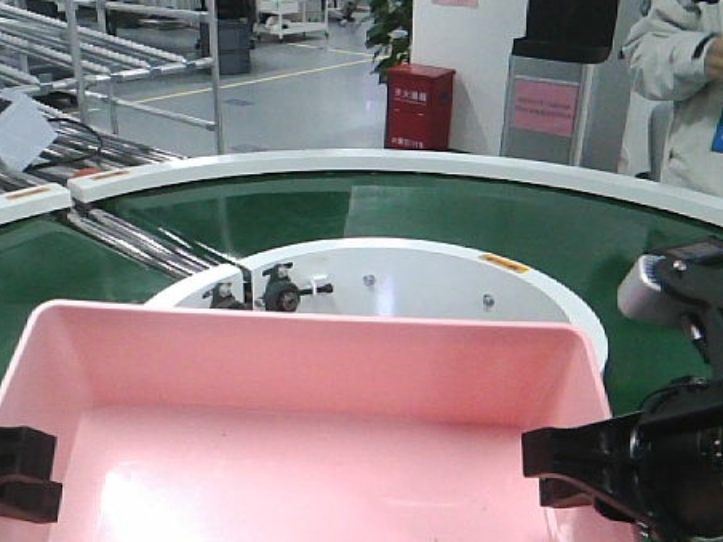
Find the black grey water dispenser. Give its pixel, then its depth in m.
(571, 83), 3.246 m
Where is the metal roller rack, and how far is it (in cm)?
(74, 61), 234.8 cm
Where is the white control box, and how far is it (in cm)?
(13, 131), 191.1 cm
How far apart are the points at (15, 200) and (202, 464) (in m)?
1.154
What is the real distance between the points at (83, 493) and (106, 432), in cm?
4.4
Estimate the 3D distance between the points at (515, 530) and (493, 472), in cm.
4.0
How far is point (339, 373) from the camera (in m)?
0.494
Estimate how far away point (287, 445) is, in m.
0.517
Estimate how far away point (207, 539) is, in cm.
47.1
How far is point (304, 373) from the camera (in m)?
0.498
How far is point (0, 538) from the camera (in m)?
0.400
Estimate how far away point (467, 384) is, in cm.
49.9
